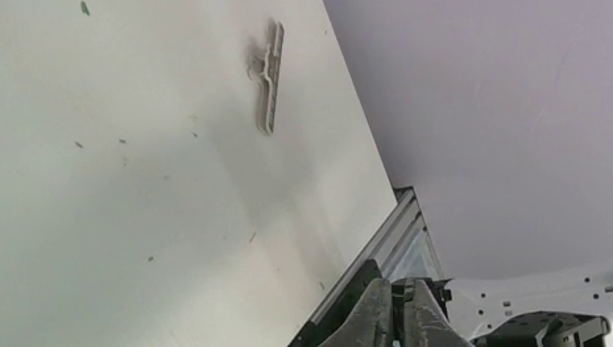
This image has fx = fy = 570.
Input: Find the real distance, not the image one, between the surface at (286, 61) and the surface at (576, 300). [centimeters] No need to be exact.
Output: approximately 44 centimeters
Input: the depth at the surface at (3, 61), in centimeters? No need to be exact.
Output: approximately 43 centimeters
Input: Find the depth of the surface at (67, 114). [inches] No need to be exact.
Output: approximately 18 inches
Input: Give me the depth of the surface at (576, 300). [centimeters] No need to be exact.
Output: approximately 50 centimeters
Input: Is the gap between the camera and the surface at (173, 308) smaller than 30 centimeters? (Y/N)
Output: N
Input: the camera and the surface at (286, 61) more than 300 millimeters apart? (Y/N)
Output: Y
